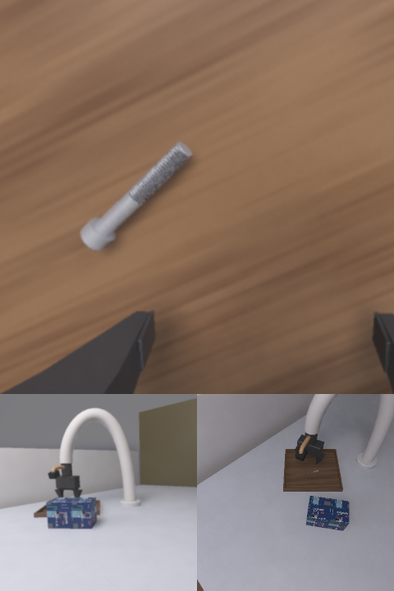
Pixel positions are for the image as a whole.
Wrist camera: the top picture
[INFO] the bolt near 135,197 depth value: 5.5 inches
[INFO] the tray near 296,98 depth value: 5.1 inches
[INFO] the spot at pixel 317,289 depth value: 6.0 inches
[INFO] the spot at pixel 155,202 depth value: 5.8 inches
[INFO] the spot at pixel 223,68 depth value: 5.0 inches
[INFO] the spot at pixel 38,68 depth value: 5.3 inches
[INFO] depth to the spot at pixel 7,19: 5.2 inches
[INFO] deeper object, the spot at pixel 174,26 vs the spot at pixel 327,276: the spot at pixel 327,276
